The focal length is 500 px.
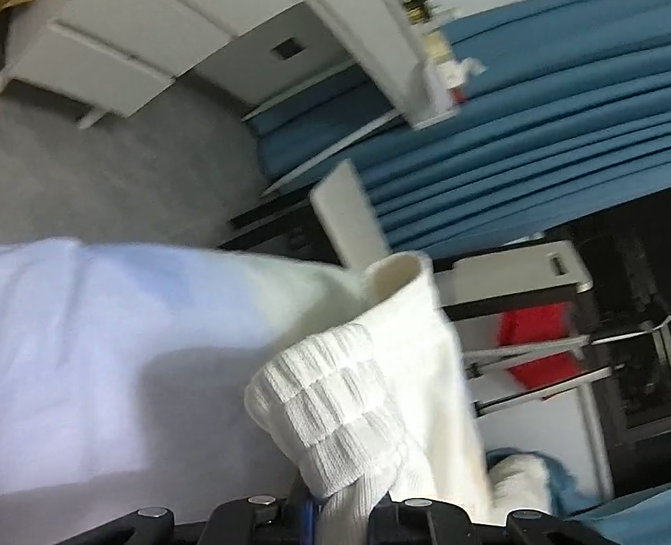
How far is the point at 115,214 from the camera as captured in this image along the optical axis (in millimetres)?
1186

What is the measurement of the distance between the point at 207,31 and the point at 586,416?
1.650m

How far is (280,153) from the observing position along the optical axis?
2025 millimetres

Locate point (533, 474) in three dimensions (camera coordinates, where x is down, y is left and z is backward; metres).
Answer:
(0.583, -0.593, -1.310)

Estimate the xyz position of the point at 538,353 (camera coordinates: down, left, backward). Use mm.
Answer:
(249, -666, -1530)

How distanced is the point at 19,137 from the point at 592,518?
6.514 feet

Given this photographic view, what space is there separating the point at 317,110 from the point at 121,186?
1.000 metres

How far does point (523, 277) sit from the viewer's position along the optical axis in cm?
131.8

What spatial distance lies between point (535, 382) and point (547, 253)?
0.449 meters

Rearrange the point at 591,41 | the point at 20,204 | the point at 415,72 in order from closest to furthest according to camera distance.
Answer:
the point at 20,204
the point at 415,72
the point at 591,41

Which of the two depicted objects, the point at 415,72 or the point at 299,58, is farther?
the point at 299,58

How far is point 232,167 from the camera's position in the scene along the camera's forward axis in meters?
1.816

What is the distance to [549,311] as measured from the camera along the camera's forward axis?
4.759 ft

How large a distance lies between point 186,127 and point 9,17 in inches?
29.97

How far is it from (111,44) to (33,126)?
0.300 m

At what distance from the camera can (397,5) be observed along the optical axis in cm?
106.4

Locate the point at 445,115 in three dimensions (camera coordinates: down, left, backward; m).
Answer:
(-0.575, -0.387, -1.717)

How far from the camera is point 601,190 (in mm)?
1559

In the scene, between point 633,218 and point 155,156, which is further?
point 633,218

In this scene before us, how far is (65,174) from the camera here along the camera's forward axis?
41.99 inches

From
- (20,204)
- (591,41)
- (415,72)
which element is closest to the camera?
(20,204)

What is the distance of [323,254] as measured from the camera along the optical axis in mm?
1261

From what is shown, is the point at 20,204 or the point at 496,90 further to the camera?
the point at 496,90
